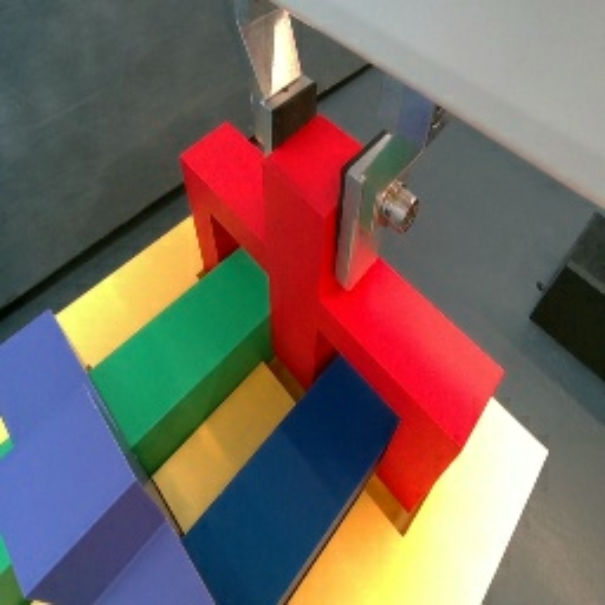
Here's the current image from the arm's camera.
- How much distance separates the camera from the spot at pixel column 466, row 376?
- Roughly 0.130 metres from the viewpoint.
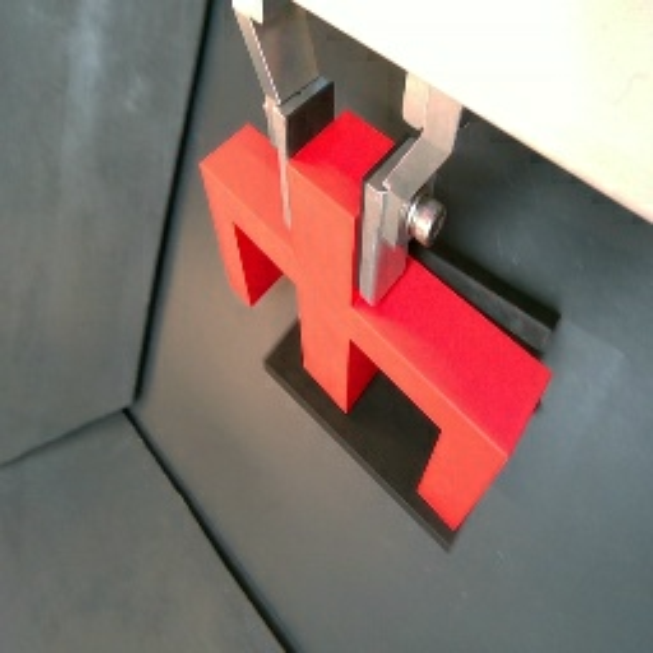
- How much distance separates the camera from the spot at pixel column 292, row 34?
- Roughly 0.122 metres from the viewpoint.
